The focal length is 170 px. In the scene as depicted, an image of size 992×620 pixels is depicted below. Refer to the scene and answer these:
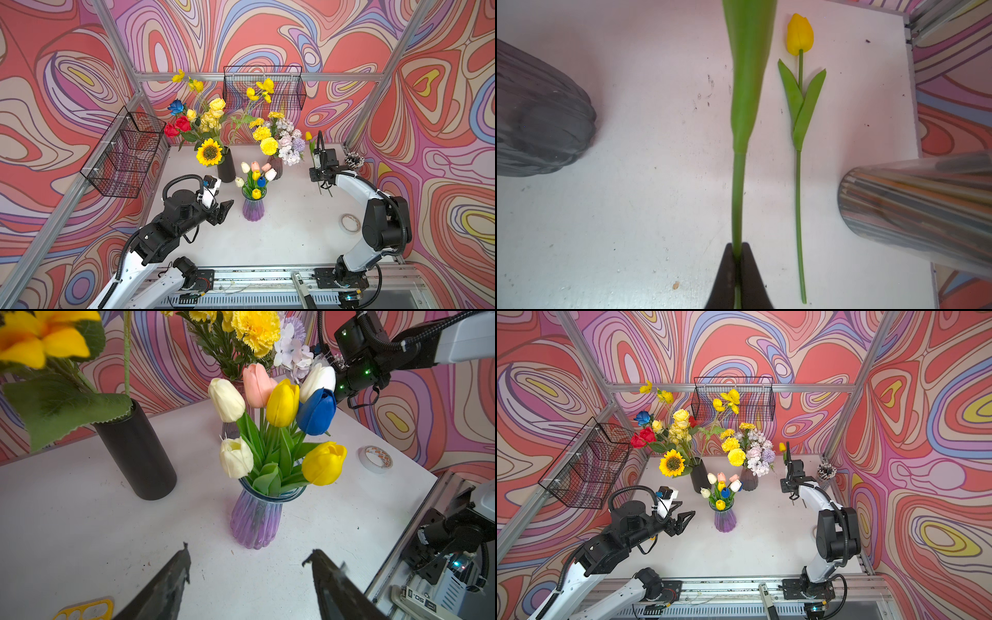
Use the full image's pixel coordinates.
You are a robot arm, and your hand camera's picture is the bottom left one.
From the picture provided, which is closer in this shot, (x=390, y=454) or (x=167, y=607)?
(x=167, y=607)

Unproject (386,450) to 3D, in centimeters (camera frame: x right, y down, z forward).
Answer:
(48.4, -4.1, 60.8)

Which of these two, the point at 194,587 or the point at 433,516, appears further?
the point at 433,516

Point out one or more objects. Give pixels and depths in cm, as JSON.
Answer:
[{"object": "purple vase", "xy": [254, 522], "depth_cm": 29.6}]

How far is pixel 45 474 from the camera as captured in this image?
1.397 ft

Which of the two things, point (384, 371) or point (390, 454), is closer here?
point (384, 371)

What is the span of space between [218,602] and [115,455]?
12.13 inches

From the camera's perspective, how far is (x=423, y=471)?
56.6 centimetres

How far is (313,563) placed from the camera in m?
0.09

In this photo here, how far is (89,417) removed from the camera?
125 mm

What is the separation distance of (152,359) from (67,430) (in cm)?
51.5

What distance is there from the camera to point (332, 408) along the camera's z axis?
0.518ft

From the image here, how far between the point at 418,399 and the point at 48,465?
3.597 feet

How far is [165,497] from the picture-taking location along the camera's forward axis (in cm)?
42.3

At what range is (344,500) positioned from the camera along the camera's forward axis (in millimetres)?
469

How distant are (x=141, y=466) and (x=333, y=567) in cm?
35.3

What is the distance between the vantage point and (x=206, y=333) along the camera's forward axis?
325 millimetres

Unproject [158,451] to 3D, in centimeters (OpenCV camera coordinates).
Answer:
(-18.3, -2.3, 35.0)
